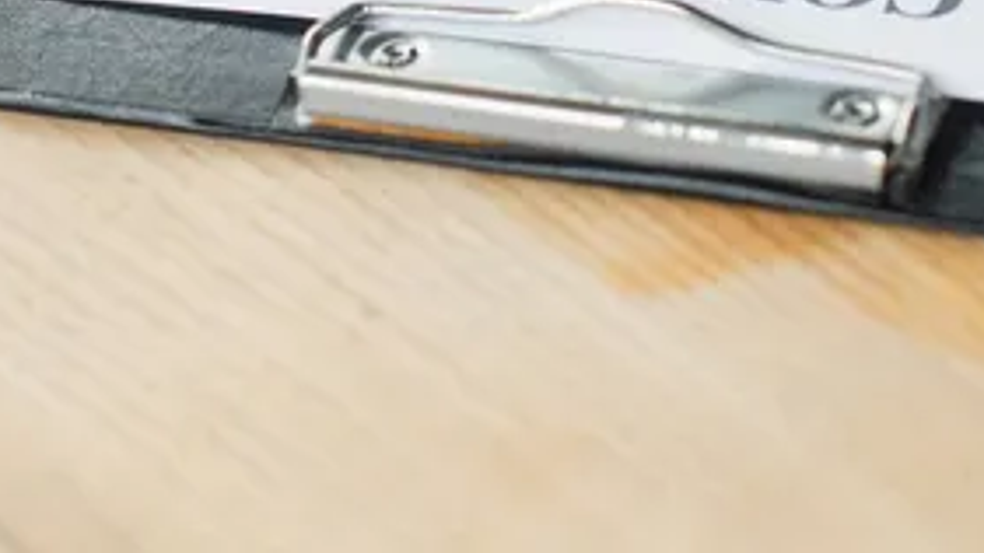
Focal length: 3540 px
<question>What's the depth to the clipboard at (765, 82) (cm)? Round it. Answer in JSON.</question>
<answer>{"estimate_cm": 53}</answer>
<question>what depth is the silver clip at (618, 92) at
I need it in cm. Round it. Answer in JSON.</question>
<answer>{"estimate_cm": 53}</answer>
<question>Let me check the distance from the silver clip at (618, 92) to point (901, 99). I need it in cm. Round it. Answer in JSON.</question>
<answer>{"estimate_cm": 4}</answer>
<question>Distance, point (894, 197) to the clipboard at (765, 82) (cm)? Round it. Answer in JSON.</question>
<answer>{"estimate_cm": 3}</answer>
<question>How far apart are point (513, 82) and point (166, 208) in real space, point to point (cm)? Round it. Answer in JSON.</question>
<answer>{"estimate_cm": 6}</answer>
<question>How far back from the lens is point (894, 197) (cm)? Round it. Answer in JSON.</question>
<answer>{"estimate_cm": 52}</answer>
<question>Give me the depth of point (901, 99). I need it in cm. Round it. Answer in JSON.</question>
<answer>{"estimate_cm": 52}</answer>
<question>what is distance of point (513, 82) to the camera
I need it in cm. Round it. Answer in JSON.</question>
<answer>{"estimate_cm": 53}</answer>
